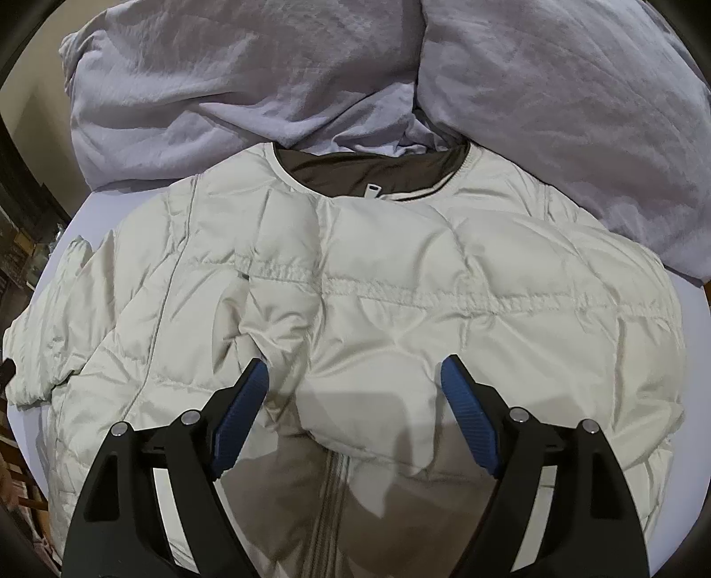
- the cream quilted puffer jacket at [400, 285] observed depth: 144 mm.
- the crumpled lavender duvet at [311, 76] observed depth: 200 mm.
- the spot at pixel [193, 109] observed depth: 220 mm.
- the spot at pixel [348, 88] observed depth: 221 mm.
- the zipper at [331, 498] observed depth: 98 mm.
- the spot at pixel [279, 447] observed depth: 113 mm.
